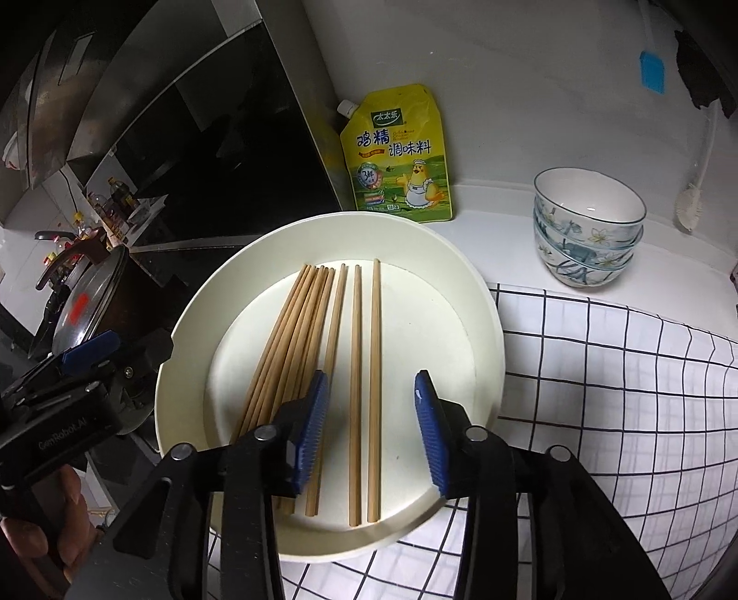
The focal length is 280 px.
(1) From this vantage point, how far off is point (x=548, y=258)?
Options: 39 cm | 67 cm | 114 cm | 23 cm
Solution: 23 cm
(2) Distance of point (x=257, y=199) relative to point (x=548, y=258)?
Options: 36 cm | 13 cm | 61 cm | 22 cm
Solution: 36 cm
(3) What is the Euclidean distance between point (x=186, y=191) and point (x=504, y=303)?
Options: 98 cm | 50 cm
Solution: 50 cm
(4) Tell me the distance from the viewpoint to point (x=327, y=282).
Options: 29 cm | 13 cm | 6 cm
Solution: 29 cm
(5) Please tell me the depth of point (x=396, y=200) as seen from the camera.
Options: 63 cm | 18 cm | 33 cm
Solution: 33 cm
